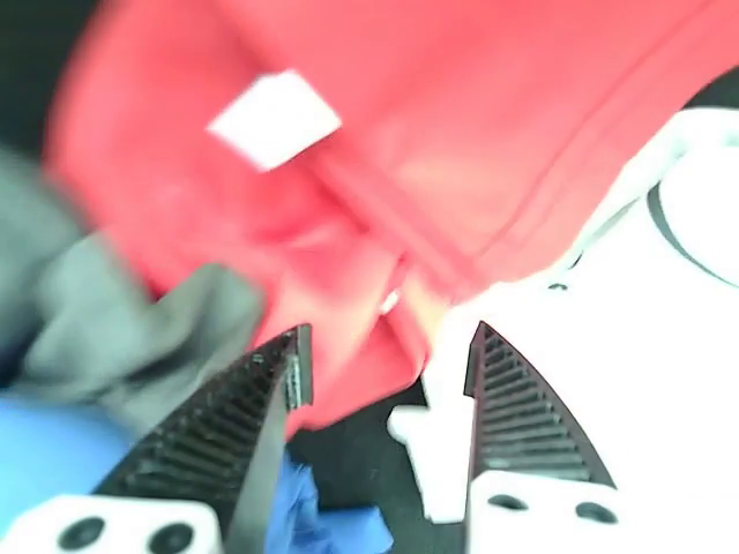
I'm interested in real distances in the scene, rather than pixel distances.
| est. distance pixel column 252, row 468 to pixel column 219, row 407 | 0.015 m |
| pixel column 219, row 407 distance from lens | 0.098 m |
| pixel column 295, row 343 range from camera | 0.123 m |
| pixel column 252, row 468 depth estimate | 0.089 m |
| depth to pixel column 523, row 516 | 0.073 m |
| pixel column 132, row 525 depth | 0.070 m |
